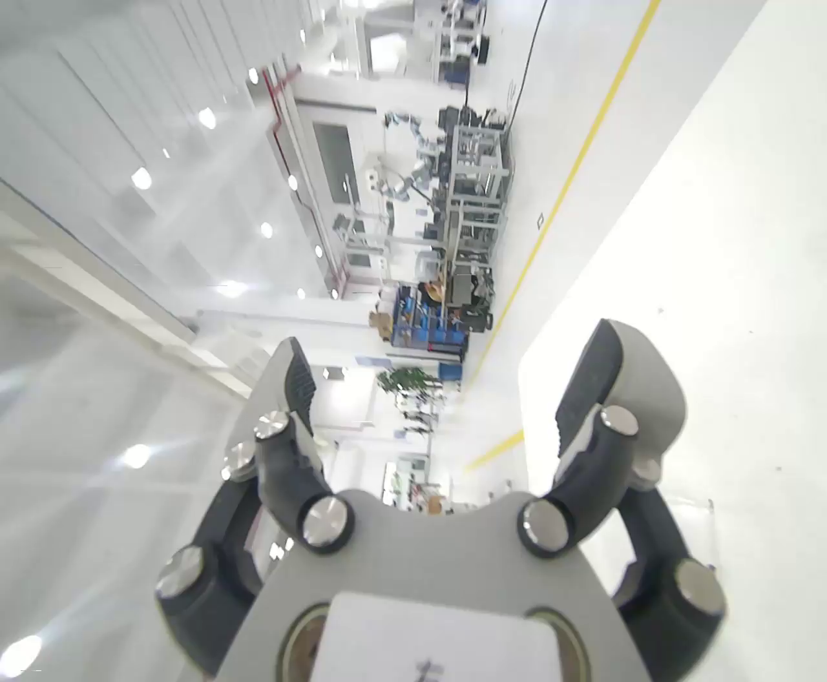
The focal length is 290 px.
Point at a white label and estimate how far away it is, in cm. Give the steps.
Location: (375, 638)
Edge pixels: (322, 637), (555, 637)
Span in pixels = 555 − 322 = 233 px
Real span ≈ 3.5 cm
Depth = focal length × real span ÷ span in pixels = 290 × 3.5 ÷ 233 = 4.4 cm
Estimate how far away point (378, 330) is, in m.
5.638
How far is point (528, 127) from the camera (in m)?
3.218
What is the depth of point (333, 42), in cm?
544.8
